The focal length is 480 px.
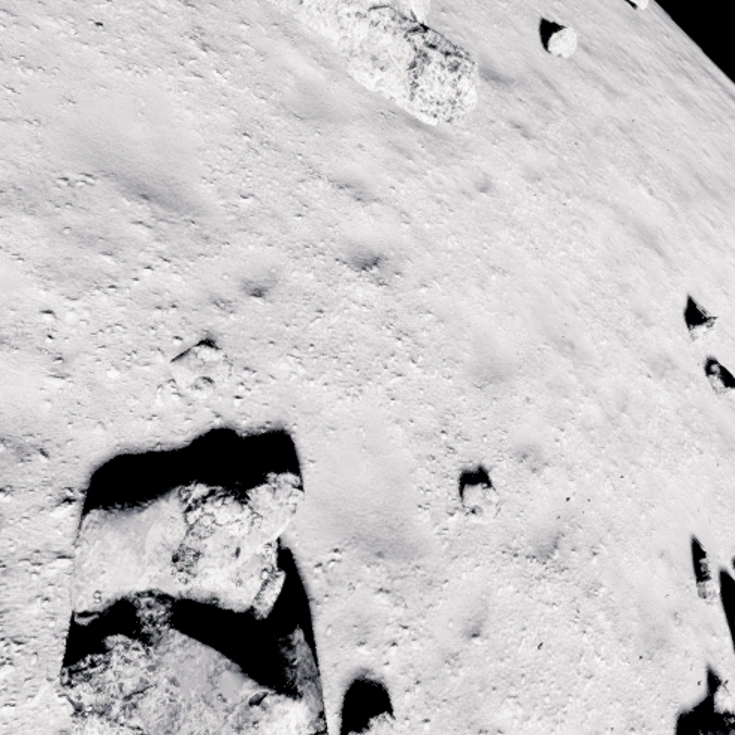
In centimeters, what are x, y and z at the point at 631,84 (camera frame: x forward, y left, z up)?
(1144, -668, 716)

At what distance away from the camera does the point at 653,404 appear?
7.77 m

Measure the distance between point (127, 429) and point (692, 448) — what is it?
8577 mm

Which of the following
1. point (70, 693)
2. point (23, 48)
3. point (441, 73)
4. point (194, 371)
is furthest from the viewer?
point (441, 73)

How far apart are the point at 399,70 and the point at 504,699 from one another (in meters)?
8.06

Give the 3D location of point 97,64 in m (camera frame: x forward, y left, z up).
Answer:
(5.06, 2.73, 3.09)

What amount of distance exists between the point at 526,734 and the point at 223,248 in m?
5.83

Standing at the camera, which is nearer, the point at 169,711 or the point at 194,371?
the point at 169,711

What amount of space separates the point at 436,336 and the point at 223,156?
319cm

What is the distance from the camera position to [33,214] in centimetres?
427

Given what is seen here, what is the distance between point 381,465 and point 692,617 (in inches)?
216

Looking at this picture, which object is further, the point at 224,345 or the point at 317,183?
the point at 317,183

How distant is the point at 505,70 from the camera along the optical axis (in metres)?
8.94

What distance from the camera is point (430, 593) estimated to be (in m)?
4.82

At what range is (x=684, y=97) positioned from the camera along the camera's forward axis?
1294cm

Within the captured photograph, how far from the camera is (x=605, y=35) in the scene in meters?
11.6

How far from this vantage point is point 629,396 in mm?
7519

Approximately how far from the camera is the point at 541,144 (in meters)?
8.68

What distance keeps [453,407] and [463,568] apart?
1787 mm

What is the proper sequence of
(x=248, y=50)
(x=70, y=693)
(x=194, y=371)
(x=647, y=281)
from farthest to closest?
(x=647, y=281) → (x=248, y=50) → (x=194, y=371) → (x=70, y=693)

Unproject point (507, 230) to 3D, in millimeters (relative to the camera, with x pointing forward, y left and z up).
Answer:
(7347, -2218, 2158)

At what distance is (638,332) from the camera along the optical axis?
8218 millimetres

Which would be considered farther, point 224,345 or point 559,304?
point 559,304
